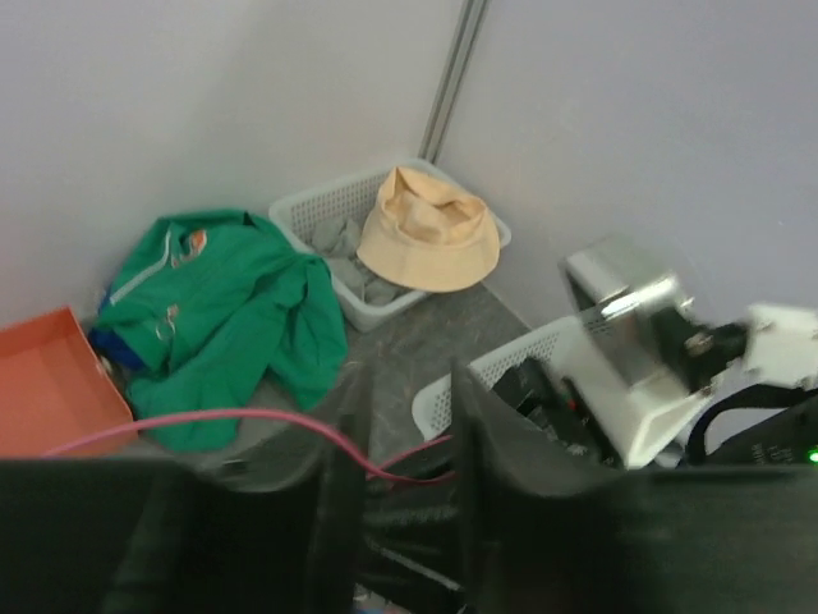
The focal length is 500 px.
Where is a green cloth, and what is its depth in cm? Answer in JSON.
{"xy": [217, 303], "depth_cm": 60.5}
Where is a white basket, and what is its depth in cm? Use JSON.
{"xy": [348, 197], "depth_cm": 86.6}
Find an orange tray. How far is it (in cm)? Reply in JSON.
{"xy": [58, 393], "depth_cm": 60.6}
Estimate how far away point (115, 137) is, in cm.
56.9
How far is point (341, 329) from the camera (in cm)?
67.6
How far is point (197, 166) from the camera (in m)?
0.667
